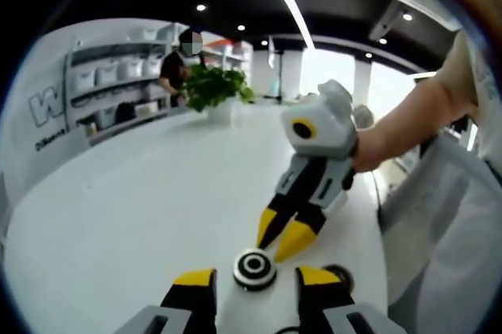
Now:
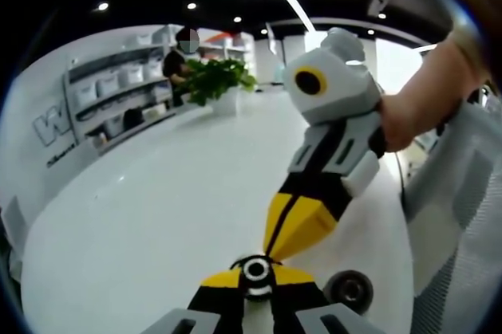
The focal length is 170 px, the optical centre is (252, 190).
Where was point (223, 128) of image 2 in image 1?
[219, 136]
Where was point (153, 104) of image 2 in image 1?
[146, 101]
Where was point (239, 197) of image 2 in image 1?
[237, 201]
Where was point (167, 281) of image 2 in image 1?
[174, 270]
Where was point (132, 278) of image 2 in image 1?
[137, 267]
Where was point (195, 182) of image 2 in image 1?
[196, 184]
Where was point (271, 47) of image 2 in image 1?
[270, 61]
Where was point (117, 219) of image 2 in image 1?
[116, 211]
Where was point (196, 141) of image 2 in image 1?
[193, 145]
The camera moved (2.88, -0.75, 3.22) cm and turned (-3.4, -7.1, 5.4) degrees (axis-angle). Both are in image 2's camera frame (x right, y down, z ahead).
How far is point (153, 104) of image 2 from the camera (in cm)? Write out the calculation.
In image 1: (146, 101)
Lens distortion: too large to triangulate
Depth ≈ 210.8 cm
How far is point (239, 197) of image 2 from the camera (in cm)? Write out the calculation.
In image 1: (237, 201)
Lens distortion: small
Corrected for the turn = (237, 201) rotated by (3.4, 7.1, -5.4) degrees = (259, 191)
Shift in x = 259 - 239 = 20 px
Pixels from centre = 259 - 252 = 7 px
Depth = (focal length * move right - pixels from centre * move ahead) / shift = (170 * 2.88 - 7 * 3.22) / 20 = (489.6 - 22.54) / 20 = 467.06 / 20 = 23.4 cm
